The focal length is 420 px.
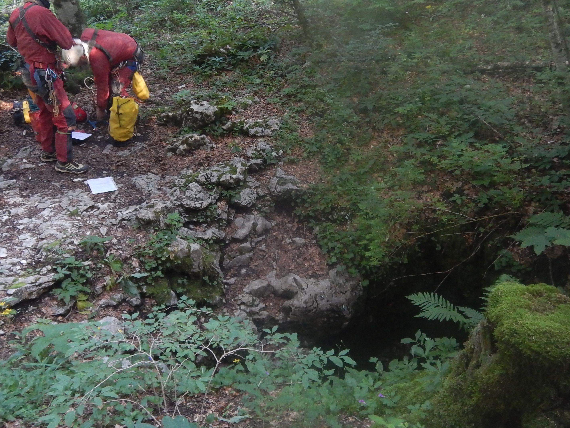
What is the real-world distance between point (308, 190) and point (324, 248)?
0.89m

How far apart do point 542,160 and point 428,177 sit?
132 cm

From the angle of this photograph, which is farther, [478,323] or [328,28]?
[328,28]

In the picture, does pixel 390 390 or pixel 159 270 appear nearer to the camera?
pixel 390 390

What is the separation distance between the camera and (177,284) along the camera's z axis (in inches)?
184

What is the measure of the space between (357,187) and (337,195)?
30cm

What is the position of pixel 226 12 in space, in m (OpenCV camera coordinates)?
(-1.52, -5.19, 10.31)

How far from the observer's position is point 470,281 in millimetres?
5597

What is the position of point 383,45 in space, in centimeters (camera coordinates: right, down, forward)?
(170, -295, 721)

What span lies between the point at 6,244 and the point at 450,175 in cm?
551

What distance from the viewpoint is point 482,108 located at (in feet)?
19.5

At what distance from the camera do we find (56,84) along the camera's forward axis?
5.04m

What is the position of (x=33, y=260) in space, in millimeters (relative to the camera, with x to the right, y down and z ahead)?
(-2587, 473, 4148)

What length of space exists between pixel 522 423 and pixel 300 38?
7907 millimetres

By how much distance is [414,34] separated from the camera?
310 inches

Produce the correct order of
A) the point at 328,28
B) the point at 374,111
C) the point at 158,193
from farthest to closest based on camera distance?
the point at 328,28
the point at 374,111
the point at 158,193

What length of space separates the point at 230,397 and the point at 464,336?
11.0 feet

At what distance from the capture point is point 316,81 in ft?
24.8

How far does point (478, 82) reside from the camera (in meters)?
6.45

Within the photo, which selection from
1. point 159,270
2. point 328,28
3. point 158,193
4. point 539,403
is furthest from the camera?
point 328,28

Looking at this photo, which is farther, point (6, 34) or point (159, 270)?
point (6, 34)

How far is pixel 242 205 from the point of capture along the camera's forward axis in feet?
19.1

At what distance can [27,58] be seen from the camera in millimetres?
4830
